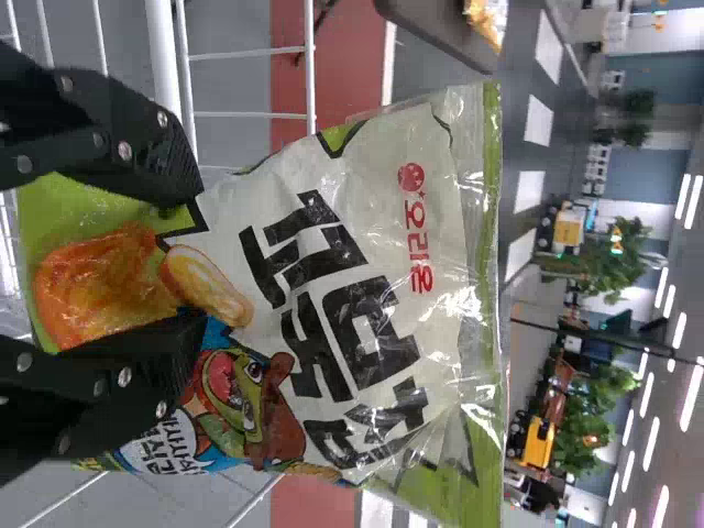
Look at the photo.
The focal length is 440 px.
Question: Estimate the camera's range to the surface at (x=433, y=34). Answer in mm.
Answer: 929 millimeters

